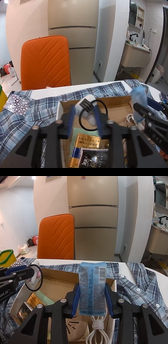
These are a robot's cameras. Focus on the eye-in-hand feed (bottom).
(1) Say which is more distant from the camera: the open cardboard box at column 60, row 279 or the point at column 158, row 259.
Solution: My answer is the point at column 158, row 259.
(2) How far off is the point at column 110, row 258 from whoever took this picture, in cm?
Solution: I'd say 102.1 centimetres.
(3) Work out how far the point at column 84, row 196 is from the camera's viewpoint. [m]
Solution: Depth: 0.635 metres.
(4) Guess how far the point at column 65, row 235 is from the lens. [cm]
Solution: It's about 45.7 centimetres away.
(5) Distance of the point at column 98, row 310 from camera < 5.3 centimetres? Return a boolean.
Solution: false
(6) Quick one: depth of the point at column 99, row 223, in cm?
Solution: Close to 78.8 centimetres.
